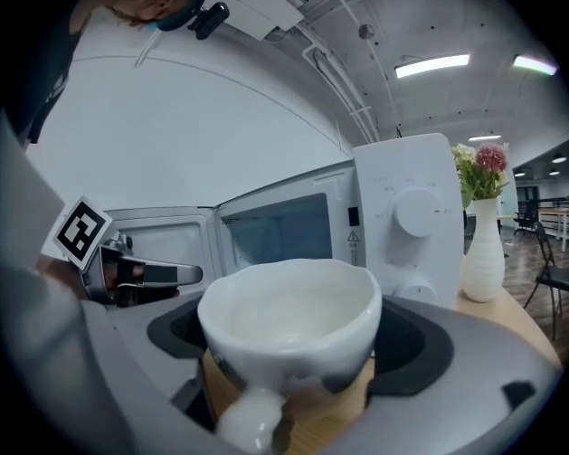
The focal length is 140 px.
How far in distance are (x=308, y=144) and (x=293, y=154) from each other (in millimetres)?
351

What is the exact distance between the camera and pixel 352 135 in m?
2.599

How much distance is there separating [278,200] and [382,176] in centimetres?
15.3

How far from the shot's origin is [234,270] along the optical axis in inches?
14.38

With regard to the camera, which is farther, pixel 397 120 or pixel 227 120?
pixel 397 120

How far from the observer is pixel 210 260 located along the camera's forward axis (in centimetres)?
31.9

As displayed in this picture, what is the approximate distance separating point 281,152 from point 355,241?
1.197 meters

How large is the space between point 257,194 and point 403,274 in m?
0.243

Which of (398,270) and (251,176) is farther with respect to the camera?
(251,176)

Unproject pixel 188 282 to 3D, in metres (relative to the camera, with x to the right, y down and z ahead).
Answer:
(-0.128, 0.073, 0.154)

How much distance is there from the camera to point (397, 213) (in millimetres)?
88

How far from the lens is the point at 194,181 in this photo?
667mm

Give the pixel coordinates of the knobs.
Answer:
(418, 214)

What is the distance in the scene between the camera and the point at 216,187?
75.8 centimetres

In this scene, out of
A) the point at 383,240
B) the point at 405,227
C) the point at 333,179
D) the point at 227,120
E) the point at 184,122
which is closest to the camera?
the point at 405,227

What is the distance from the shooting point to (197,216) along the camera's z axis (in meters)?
0.301

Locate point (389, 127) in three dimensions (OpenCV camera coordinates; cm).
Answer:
(313.8, -304.8, 289.6)

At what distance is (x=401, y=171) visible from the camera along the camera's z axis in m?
0.092
